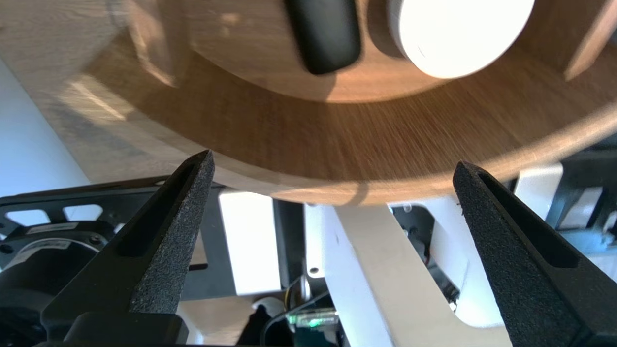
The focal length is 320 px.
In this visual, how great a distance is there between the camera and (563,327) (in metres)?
0.066

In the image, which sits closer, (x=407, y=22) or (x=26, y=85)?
(x=407, y=22)

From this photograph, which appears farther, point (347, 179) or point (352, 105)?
point (352, 105)

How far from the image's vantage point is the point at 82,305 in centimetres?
6.2

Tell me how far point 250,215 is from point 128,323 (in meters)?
0.262

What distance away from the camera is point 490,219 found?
3.70 inches

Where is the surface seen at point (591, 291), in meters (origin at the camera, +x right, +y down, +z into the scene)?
(0.061, 0.026, 0.067)

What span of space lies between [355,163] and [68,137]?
0.866 m

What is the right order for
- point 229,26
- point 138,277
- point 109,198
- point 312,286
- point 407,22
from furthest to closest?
1. point 312,286
2. point 109,198
3. point 229,26
4. point 407,22
5. point 138,277

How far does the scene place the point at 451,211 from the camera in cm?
27.9

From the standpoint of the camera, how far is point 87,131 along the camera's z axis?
795 millimetres

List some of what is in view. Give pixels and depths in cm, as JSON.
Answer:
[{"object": "black bar", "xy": [321, 35], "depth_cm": 21.9}, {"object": "drawer", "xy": [339, 143], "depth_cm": 22.5}]

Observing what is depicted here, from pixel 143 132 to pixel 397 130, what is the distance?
0.558ft

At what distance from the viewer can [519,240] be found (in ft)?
0.263

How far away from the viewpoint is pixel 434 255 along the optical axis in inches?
14.13

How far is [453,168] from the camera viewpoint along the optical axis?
0.664 feet

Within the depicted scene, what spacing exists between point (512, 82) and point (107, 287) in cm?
26.7

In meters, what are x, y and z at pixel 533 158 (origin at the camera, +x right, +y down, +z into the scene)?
(0.139, -0.009, 0.193)
